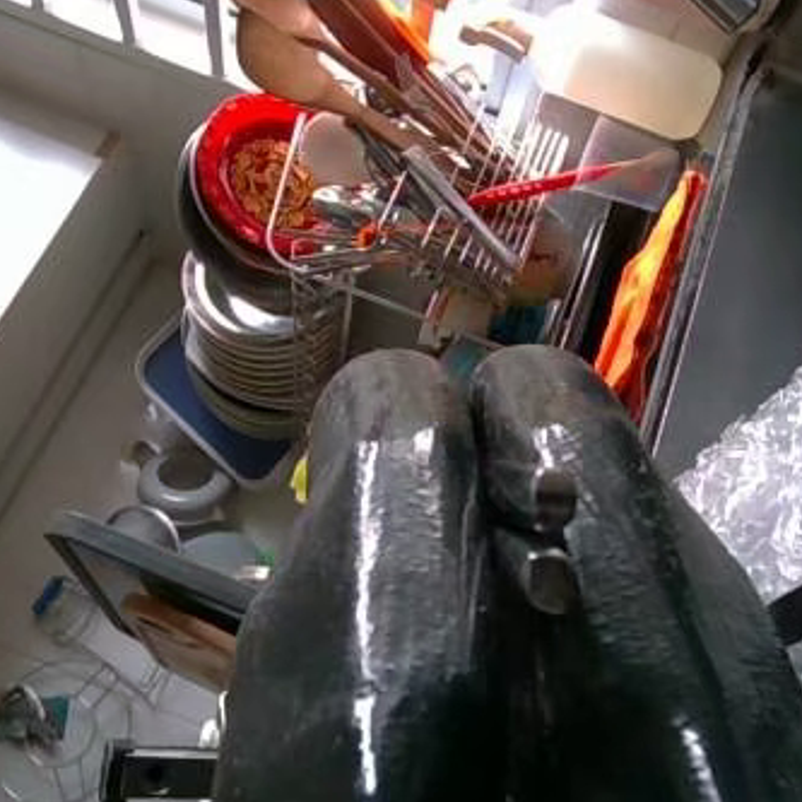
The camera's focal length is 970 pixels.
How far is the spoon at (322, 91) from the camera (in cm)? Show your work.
Real size ≈ 17.1 cm
Opposite edges: (237, 37), (407, 145)
Apparent size = √((407 − 237)² + (145 − 37)²) = 201 px
Distance from the camera = focal length × real size ÷ apparent size = 970 × 17.1 ÷ 201 = 82.5 cm
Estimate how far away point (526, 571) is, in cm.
6.4
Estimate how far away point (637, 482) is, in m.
0.07
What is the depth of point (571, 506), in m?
0.07
